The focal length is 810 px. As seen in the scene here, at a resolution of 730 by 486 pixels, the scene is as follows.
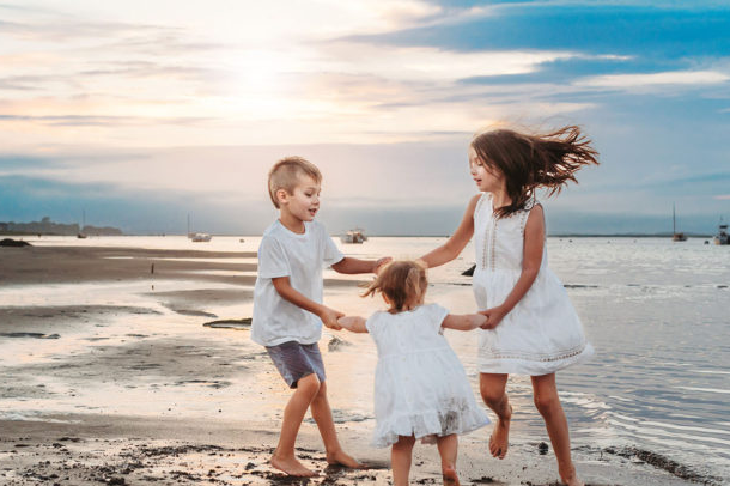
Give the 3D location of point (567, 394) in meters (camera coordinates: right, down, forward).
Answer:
(2.34, 1.75, 9.30)

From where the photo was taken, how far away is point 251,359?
10.5 m

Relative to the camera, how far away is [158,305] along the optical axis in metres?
18.5

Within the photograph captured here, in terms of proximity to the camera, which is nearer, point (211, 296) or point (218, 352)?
point (218, 352)

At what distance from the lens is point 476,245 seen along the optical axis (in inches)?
201

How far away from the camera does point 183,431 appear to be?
20.6 feet

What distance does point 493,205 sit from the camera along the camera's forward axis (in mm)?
5173

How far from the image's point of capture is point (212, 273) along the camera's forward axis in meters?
35.8

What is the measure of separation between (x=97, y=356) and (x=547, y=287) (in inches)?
289

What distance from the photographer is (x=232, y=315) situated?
16782 mm

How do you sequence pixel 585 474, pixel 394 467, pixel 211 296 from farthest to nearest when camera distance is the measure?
pixel 211 296
pixel 585 474
pixel 394 467

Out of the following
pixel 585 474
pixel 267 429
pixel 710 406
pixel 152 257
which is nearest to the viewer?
pixel 585 474

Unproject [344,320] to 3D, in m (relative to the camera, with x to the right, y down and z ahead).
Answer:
(-0.12, 0.46, 4.80)

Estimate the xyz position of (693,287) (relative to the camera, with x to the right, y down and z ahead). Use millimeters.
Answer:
(14707, 2016, 36307)

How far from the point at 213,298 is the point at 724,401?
1441cm

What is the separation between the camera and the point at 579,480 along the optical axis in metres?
5.04

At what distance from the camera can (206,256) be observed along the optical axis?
204 ft

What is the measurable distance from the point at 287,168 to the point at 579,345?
2166mm

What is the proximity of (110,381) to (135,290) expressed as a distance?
51.2 ft

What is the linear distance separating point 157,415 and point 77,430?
34.6 inches

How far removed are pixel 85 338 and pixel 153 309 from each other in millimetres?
5276

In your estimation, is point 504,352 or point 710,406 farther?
point 710,406
